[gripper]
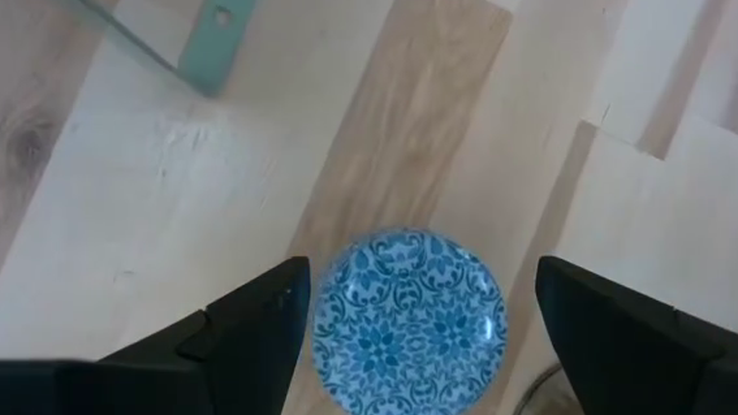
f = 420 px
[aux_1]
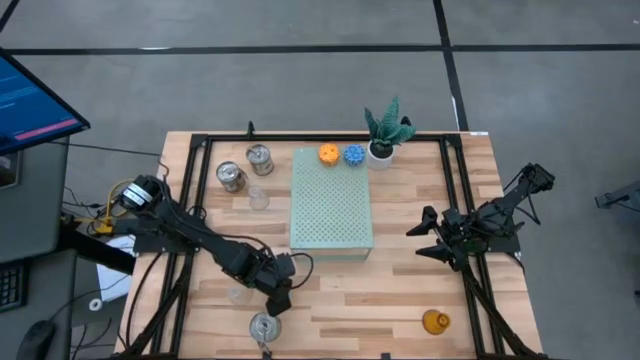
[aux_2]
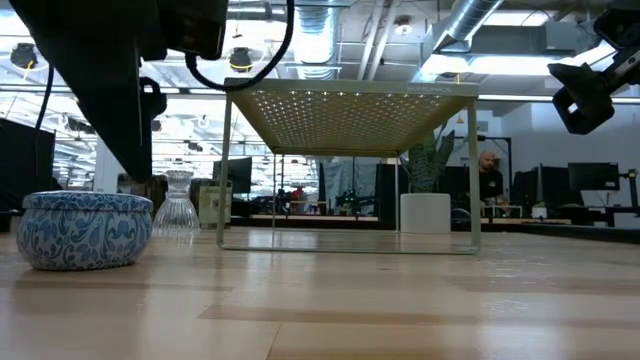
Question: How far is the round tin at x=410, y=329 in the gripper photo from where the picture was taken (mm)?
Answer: 132 millimeters

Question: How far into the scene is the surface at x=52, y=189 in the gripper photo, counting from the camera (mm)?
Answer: 156 millimeters

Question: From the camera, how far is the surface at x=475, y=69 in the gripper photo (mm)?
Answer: 175 millimeters

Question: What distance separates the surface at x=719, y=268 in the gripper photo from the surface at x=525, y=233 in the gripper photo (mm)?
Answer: 102 millimeters

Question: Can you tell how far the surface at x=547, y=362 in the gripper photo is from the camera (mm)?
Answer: 181 millimeters

